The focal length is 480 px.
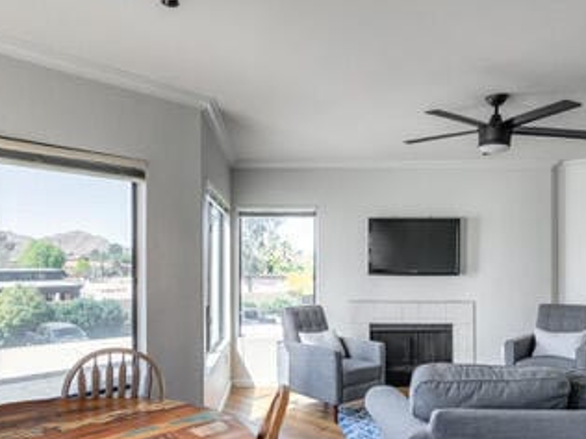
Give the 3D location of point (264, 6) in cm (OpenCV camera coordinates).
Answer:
(-13, -95, 225)

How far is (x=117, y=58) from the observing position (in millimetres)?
2818

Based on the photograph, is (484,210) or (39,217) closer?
(39,217)

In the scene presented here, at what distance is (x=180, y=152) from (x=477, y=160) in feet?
11.5

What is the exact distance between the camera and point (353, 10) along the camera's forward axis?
7.45 ft

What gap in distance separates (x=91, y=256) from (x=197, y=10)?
1.64m

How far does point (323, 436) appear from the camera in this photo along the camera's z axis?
357 cm

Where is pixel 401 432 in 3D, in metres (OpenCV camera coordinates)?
(0.53, 1.04, 2.22)

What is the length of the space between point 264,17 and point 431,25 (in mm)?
812

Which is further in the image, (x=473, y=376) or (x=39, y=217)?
(x=39, y=217)

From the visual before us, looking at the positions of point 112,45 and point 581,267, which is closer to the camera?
point 112,45

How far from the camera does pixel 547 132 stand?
130 inches

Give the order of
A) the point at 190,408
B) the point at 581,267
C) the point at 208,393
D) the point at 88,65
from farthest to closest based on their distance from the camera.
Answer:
the point at 581,267 > the point at 208,393 > the point at 88,65 > the point at 190,408

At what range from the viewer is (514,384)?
6.80ft

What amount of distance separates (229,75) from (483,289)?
387 cm

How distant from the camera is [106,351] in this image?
2.39m

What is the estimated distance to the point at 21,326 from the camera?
2.69 meters

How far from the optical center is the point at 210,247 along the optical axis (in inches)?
172

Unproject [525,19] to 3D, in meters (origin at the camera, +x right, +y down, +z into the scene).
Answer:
(1.11, -0.94, 2.34)

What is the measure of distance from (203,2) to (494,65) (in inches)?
67.5

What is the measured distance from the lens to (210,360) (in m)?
3.90

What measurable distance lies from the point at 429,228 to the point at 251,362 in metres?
2.48

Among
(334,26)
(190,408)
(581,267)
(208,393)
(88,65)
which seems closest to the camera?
(190,408)
